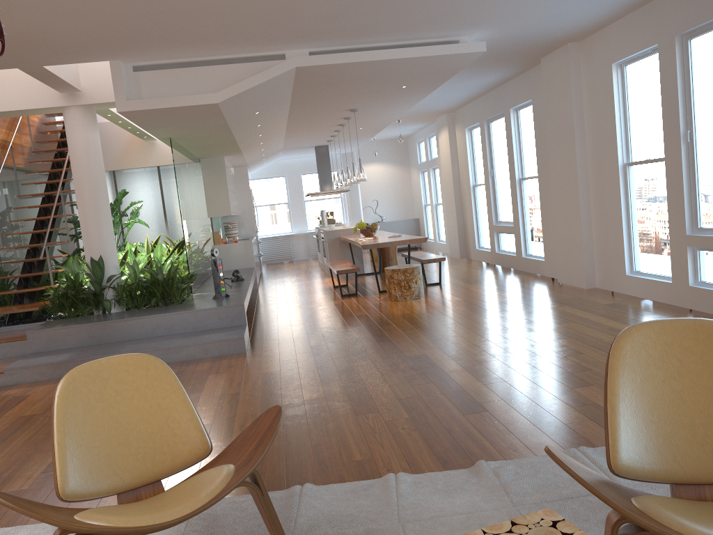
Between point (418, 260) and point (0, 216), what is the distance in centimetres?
560

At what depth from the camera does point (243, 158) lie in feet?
36.2

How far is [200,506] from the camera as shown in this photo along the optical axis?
1914 mm

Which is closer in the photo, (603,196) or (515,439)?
(515,439)

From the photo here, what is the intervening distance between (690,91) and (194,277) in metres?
5.45

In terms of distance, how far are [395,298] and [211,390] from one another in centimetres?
346

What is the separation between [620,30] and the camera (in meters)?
5.94

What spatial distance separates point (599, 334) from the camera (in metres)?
4.91

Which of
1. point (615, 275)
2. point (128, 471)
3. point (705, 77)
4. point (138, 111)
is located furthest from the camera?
point (615, 275)

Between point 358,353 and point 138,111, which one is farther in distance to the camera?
point 138,111

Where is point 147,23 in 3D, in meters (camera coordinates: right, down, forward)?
(-1.53, -1.78, 4.50)

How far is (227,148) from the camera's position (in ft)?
30.3

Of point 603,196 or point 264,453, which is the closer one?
point 264,453

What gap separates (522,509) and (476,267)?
792 cm

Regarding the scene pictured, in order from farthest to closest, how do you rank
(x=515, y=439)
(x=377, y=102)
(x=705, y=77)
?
(x=377, y=102) > (x=705, y=77) > (x=515, y=439)

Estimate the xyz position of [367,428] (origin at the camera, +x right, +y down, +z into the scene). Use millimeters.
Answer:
(60, 890, 3423)

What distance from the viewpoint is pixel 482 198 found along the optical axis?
10.6 m

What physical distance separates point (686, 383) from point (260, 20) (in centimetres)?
399

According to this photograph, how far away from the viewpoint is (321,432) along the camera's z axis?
3.44 m

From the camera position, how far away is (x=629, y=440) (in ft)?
6.23

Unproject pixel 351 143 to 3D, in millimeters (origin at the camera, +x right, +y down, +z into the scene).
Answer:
(-96, -2635, 13089)

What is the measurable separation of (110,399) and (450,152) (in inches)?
386

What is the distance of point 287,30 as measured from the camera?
5.07 metres
